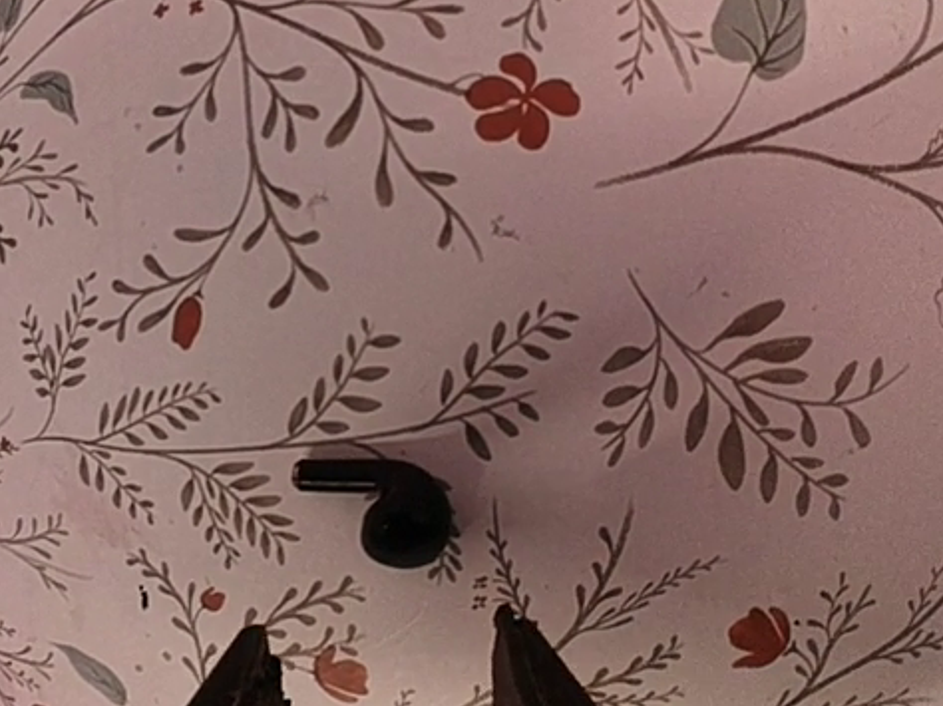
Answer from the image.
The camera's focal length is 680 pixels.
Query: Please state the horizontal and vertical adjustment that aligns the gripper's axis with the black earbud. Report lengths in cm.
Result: right by 0.4 and up by 0.6
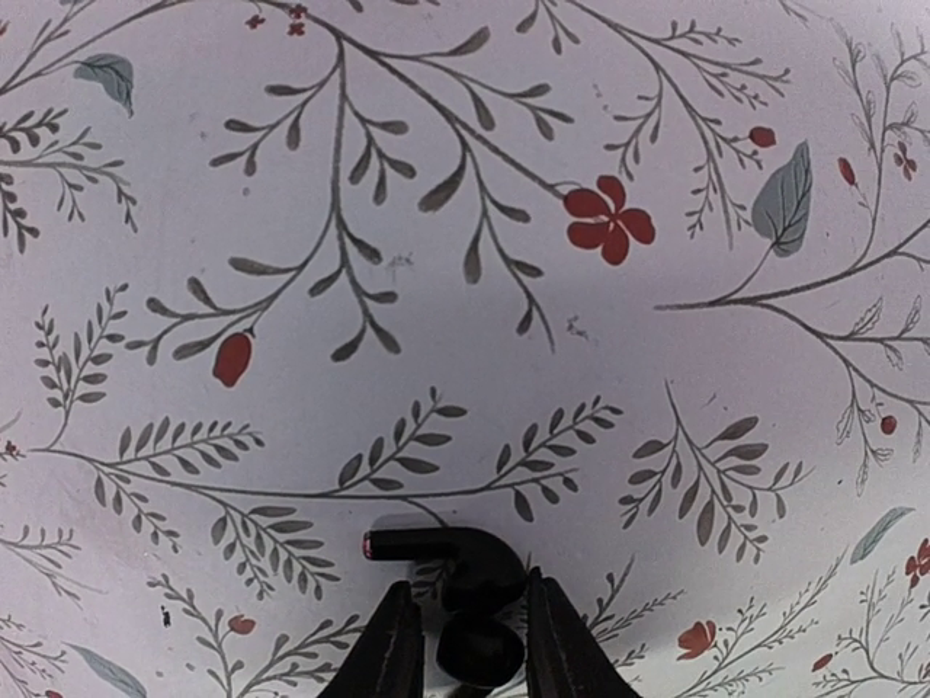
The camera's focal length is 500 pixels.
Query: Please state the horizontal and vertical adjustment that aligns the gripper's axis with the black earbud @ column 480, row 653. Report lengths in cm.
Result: right by 0.1 and down by 1.0
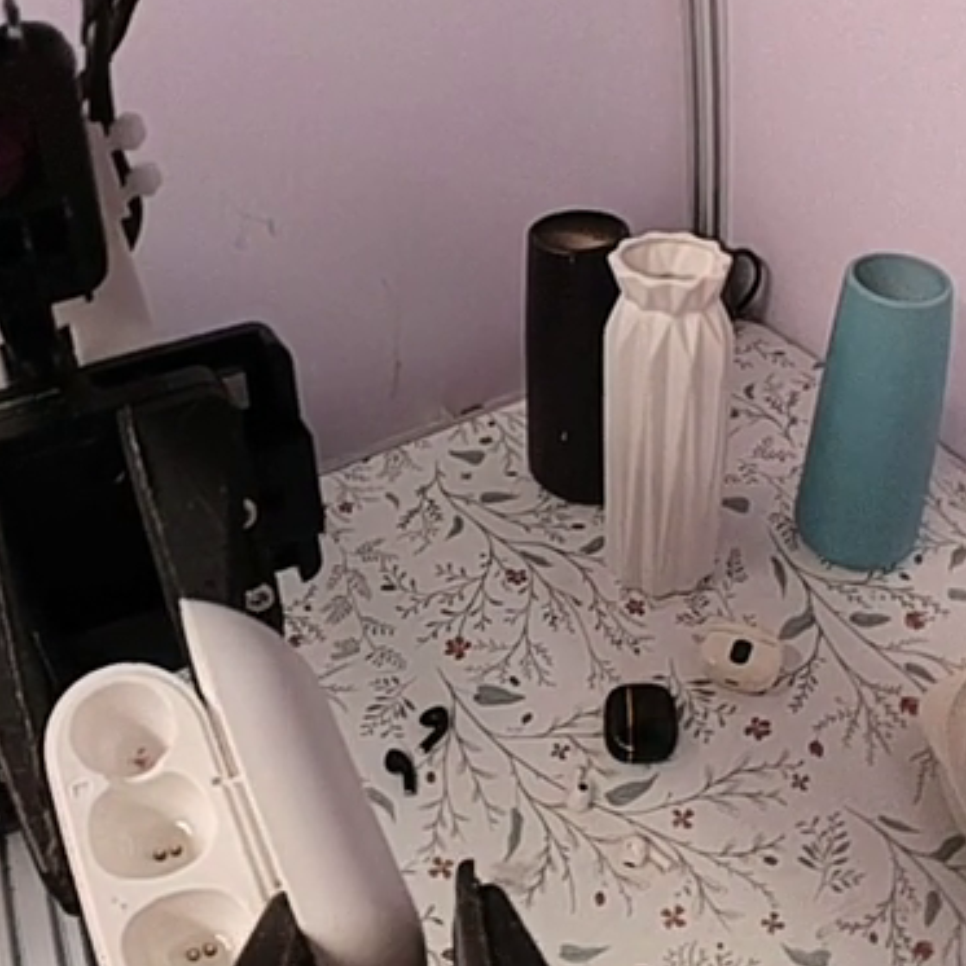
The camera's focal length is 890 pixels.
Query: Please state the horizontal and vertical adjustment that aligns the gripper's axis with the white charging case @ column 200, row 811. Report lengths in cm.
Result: left by 2.3 and up by 0.3
